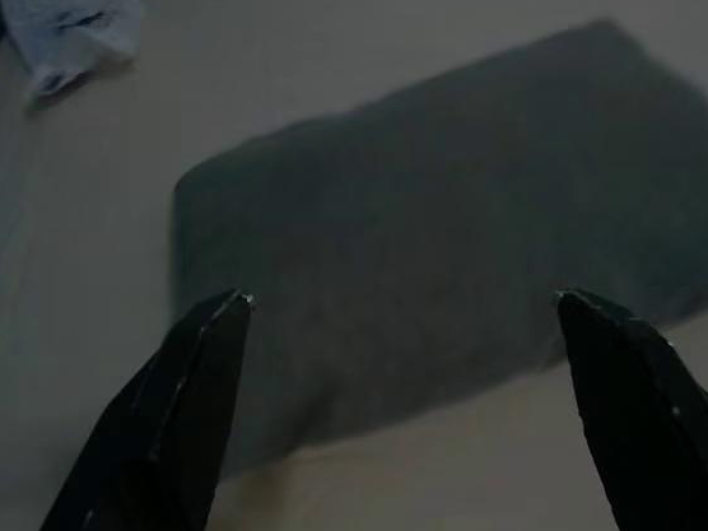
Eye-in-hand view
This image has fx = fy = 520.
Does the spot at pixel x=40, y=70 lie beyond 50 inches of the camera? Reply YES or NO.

NO

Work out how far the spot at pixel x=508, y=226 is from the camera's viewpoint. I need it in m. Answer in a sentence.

Looking through the camera, the spot at pixel x=508, y=226 is about 0.353 meters away.

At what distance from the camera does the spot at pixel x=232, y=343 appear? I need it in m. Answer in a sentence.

In camera coordinates, the spot at pixel x=232, y=343 has a depth of 0.100 meters.

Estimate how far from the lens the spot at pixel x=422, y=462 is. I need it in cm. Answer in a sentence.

The range from the camera to the spot at pixel x=422, y=462 is 31.6 centimeters.

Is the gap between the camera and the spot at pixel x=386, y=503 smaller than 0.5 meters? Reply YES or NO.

YES

